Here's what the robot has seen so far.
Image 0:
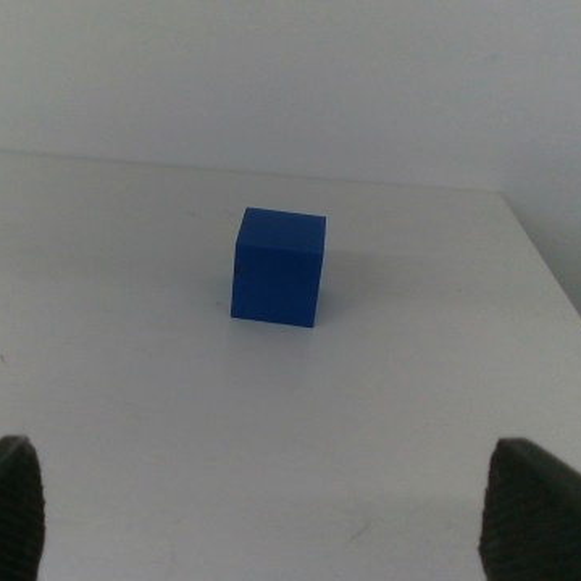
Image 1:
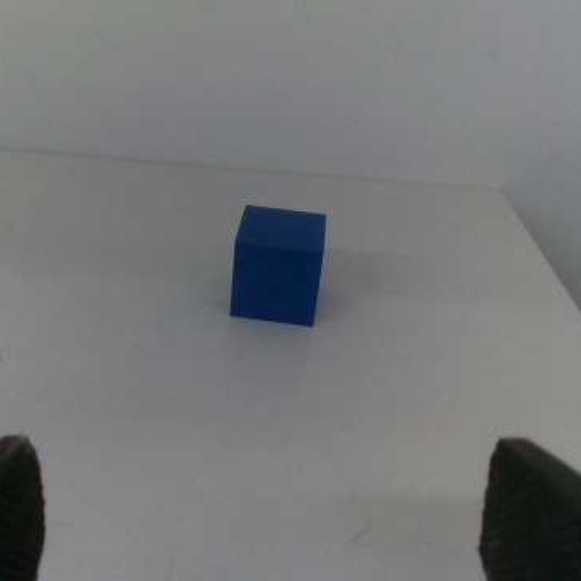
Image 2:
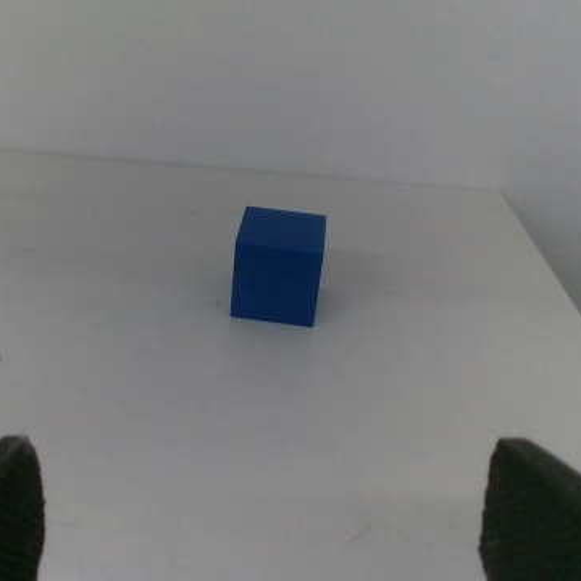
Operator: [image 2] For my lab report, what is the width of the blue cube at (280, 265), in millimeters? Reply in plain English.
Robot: To grasp the blue cube at (280, 265), the gripper must open about 51 mm.
